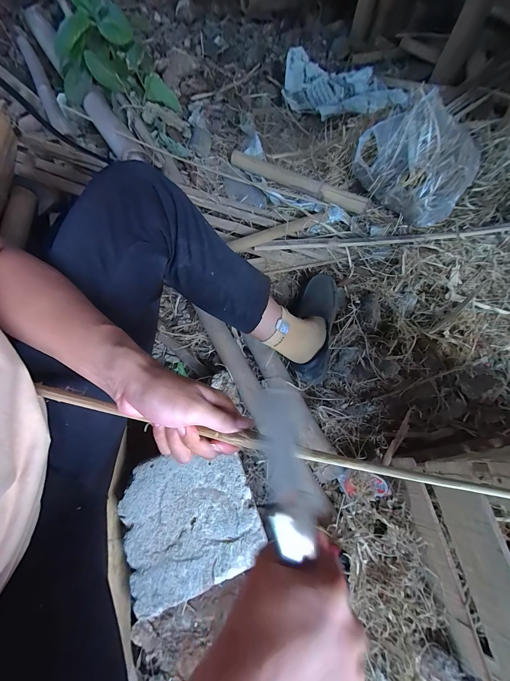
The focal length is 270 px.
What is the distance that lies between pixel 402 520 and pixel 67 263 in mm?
674

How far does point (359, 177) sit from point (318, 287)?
40.4cm

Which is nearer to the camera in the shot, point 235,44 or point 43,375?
point 43,375

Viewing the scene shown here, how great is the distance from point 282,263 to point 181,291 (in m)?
0.294

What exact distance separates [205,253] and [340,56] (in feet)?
5.047

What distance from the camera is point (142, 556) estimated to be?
379mm

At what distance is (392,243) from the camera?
2.277 feet

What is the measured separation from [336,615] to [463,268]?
788mm

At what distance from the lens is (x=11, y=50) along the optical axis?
965 millimetres

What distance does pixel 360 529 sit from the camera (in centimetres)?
44.8

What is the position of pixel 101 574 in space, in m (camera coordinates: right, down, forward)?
(-0.172, 0.262, 0.298)

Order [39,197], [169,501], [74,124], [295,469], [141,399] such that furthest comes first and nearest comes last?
[74,124]
[39,197]
[295,469]
[169,501]
[141,399]

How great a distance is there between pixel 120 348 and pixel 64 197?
64.8 cm

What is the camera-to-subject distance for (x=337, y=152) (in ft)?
2.579

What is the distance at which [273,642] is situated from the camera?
0.173 m

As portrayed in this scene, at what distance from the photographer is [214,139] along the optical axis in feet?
3.024

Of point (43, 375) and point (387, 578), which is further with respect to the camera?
point (387, 578)

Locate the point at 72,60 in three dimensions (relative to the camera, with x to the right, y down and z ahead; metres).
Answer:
(-0.555, -0.851, 0.811)

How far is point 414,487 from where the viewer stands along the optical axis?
0.460 m

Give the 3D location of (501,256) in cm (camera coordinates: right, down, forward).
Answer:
(64.4, -22.0, 69.8)

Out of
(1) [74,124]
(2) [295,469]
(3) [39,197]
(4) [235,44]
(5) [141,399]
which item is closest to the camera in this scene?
(5) [141,399]

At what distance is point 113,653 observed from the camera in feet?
0.848

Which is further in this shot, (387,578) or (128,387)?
(387,578)
